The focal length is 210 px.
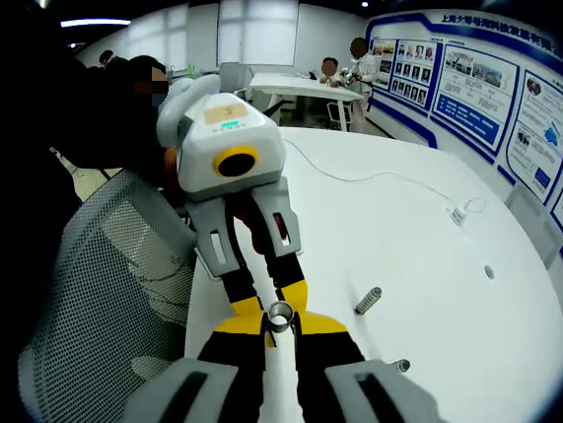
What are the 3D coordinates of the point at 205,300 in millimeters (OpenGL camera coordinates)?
(-99, -116, -242)

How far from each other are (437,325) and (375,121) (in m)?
4.209

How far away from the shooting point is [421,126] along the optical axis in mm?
2298

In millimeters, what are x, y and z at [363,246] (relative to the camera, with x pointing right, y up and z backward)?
(138, -60, -329)

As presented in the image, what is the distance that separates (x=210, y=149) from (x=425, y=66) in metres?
3.379

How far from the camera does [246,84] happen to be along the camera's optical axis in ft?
7.962

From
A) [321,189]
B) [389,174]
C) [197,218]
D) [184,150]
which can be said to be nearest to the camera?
[184,150]

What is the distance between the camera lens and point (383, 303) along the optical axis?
9.88 inches

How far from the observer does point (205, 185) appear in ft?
0.434

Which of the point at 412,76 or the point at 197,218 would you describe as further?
the point at 412,76

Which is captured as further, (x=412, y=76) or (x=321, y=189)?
(x=412, y=76)

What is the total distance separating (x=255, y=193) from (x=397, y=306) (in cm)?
25.6

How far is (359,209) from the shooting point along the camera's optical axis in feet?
1.322

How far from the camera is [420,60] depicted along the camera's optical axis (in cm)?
190.6

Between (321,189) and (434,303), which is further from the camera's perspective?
(321,189)

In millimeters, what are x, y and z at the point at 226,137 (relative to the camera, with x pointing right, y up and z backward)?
(-29, 40, -104)

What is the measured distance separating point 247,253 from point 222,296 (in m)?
0.079

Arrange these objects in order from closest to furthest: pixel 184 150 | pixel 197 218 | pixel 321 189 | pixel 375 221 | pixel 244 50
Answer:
pixel 184 150
pixel 197 218
pixel 375 221
pixel 321 189
pixel 244 50

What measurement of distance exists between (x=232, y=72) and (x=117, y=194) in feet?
9.969

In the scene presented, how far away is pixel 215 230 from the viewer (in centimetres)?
14.8

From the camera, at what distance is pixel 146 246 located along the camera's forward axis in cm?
24.0

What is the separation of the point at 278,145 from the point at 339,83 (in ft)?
8.973

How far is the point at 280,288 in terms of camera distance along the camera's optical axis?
148mm
